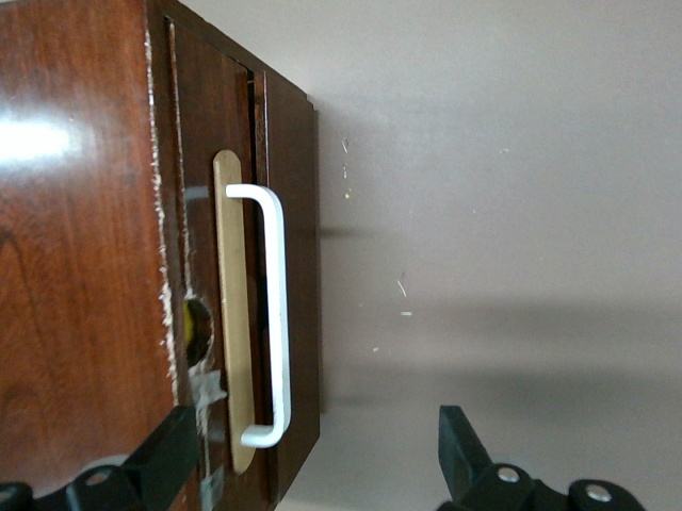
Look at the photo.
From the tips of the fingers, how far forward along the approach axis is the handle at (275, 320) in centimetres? Approx. 8.2 cm.
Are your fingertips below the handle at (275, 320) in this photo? Yes.
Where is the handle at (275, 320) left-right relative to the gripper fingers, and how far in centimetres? Should be 3.1 cm left.
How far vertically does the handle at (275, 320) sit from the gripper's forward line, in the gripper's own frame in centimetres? Around 1.9 cm up, I think.
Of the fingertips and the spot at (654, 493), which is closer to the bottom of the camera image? The spot at (654, 493) is nearer the bottom of the camera image than the fingertips.
